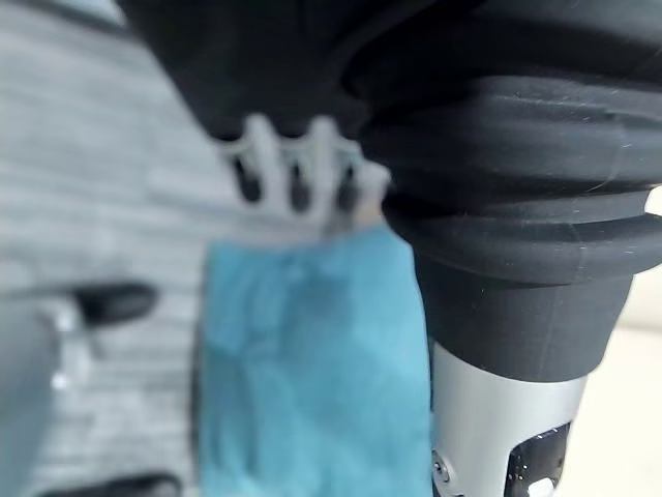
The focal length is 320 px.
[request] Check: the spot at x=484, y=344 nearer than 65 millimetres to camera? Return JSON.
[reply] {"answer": false}
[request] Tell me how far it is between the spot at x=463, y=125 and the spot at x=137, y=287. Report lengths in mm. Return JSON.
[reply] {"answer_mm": 556}
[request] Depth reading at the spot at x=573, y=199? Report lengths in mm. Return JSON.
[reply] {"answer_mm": 70}
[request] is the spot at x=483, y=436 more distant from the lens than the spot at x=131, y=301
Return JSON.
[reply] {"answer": false}
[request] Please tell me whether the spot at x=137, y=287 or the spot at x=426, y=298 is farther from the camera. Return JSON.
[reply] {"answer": "spot at x=137, y=287"}
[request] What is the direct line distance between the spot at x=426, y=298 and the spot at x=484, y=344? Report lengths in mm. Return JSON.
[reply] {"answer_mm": 22}
